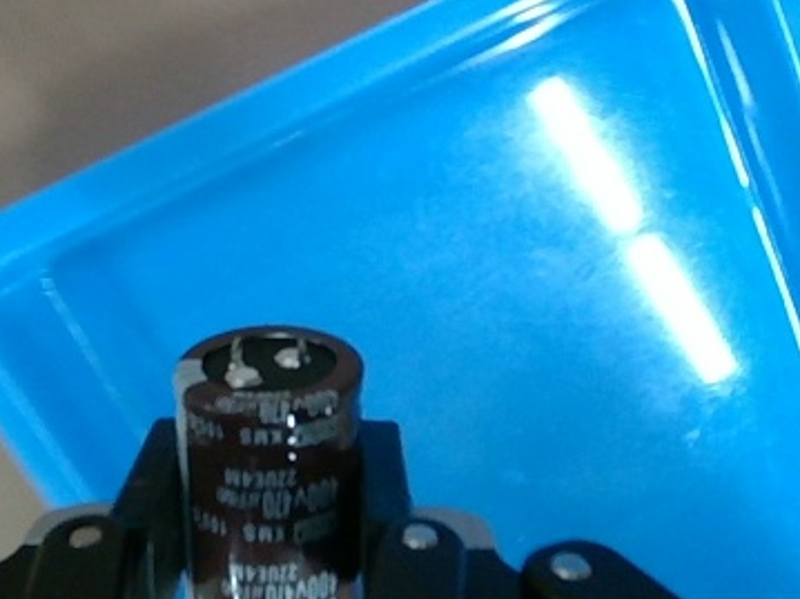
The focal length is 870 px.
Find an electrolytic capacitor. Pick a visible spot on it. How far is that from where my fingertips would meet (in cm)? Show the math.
Where the fingertips would meet: pixel (273, 500), depth ≈ 16.4 cm
Electrolytic capacitor: pixel (268, 486), depth ≈ 12.8 cm
Ahead = object depth - fingertip depth = 12.8 - 16.4 = -3.6 cm
Right of the fingertips ≈ 0.2 cm
Down from the fingertips ≈ -1.6 cm
Straight-line distance = sqrt(ahead^2 + right^2 + down^2) = sqrt((-3.6)^2 + 0.2^2 + (-1.6)^2) = 3.9 cm
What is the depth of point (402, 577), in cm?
10.7
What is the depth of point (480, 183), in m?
0.262
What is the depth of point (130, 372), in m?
0.282
